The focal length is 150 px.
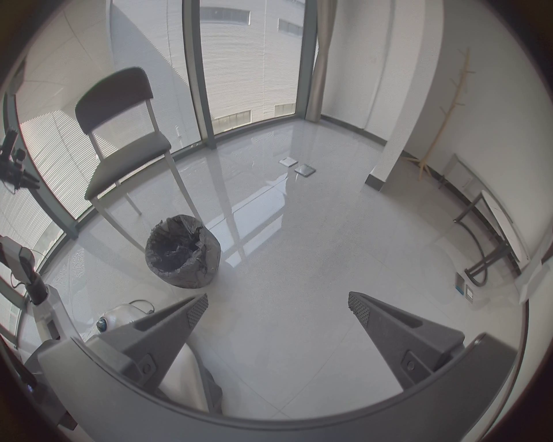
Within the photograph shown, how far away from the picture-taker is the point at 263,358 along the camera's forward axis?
17.25 inches

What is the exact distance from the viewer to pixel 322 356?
438mm

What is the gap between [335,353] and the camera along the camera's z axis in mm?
443

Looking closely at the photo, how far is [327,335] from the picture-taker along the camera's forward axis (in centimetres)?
50.0

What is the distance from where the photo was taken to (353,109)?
1.60 m

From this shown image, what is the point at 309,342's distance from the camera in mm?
485

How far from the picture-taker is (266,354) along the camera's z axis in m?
0.45

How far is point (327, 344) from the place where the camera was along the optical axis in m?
0.47
